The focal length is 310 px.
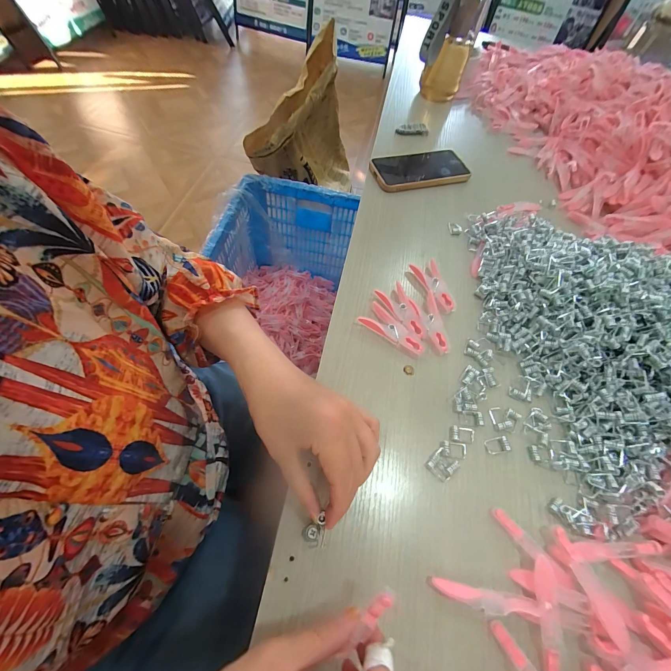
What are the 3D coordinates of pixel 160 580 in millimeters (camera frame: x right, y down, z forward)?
(-178, 249, 310)

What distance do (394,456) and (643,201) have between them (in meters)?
0.554

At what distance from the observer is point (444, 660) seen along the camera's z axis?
221mm

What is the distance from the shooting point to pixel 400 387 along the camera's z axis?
32.0 centimetres

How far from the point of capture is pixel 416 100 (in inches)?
25.46

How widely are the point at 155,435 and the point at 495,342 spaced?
0.359 m

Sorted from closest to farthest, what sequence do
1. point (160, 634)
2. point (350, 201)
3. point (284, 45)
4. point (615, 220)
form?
point (160, 634)
point (615, 220)
point (350, 201)
point (284, 45)

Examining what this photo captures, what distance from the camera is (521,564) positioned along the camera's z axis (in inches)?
9.92

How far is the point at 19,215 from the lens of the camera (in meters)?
0.179

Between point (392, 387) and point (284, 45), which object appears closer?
point (392, 387)

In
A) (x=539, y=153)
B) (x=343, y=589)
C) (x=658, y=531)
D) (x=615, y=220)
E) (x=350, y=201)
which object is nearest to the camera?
(x=343, y=589)

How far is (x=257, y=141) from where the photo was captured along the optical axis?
1.002 m

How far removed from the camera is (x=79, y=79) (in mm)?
1833

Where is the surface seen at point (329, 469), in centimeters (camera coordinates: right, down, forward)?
(-0.4, 9.4, 21.4)

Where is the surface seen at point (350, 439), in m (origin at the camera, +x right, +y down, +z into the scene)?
(0.011, 0.077, 0.227)

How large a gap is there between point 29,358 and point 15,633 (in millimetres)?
156

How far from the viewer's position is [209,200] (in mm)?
1471

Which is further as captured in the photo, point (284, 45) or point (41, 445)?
point (284, 45)

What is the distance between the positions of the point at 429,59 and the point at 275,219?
26.12 inches

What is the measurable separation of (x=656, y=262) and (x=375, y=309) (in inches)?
12.27

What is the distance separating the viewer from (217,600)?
0.358 meters

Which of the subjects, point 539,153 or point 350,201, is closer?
point 539,153

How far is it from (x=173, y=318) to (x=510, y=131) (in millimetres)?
686
